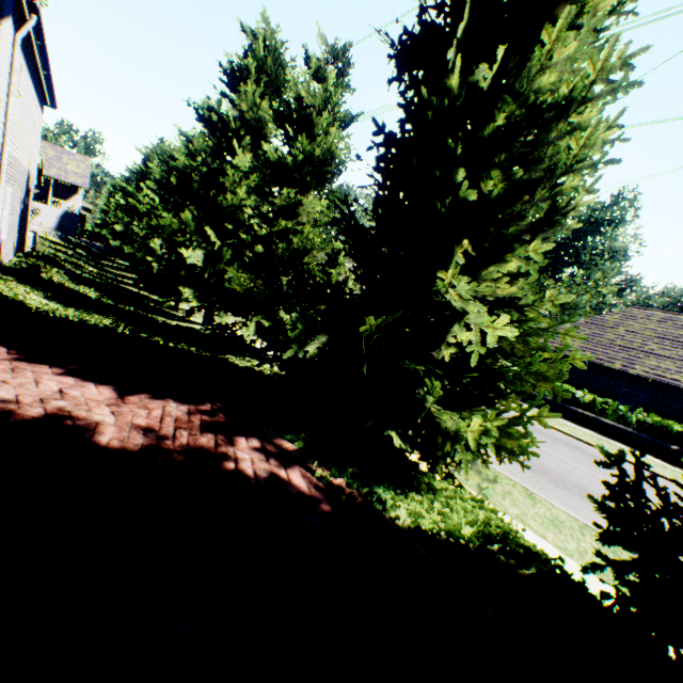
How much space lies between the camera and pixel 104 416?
388cm

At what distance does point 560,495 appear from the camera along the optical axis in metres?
9.23

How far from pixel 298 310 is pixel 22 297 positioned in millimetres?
7006

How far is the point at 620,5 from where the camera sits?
4863 millimetres

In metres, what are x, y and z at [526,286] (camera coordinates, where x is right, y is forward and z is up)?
(2.56, 4.72, 0.76)

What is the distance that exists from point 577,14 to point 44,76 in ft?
54.8

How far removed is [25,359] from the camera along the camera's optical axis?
15.6 feet

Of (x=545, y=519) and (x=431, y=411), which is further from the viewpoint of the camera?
(x=545, y=519)

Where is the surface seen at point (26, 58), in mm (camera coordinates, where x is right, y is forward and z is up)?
(-9371, 10148, 8420)

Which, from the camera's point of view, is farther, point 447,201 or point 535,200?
point 535,200

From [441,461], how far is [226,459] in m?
2.69

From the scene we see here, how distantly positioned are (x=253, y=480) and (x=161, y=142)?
3559cm

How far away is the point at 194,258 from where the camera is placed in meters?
12.5

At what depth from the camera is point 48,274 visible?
1184 cm

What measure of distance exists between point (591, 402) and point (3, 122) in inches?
1028

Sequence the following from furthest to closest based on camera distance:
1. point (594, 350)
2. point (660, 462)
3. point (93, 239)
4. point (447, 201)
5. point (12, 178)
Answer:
1. point (93, 239)
2. point (594, 350)
3. point (660, 462)
4. point (12, 178)
5. point (447, 201)

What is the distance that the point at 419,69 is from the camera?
579cm

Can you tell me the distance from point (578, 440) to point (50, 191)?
2316 inches

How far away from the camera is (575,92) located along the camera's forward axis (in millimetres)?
4262

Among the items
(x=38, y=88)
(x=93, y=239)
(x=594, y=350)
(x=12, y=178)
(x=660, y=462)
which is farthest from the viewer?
(x=93, y=239)

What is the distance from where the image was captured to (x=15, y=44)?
27.6ft

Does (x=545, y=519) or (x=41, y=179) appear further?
(x=41, y=179)

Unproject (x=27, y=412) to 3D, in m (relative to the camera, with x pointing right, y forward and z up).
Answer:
(-3.29, 3.57, -0.74)
